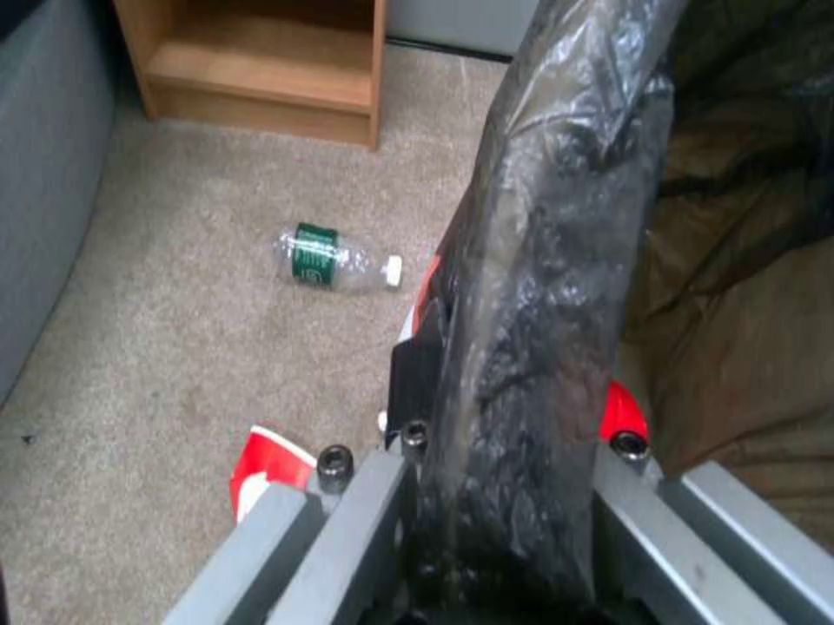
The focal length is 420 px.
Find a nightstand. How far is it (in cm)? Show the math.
Pixel: (261, 78)
Edge pixels: (135, 75), (382, 75)
Size in the image = 382 - 135 = 247 px
Actual size ≈ 38.5 cm
Depth = focal length · actual size / size in the image = 420 · 38.5 / 247 = 65.5 cm
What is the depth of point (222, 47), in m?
0.719
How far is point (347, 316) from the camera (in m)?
0.584
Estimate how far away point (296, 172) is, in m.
0.700
